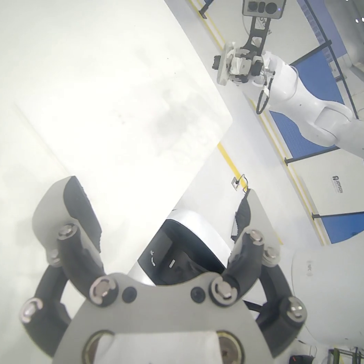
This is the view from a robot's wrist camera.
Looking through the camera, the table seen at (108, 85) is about 0.343 m away.
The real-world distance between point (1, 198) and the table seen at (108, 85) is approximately 0.290 m.
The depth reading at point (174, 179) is 0.428 m.
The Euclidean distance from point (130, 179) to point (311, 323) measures 0.489 m.
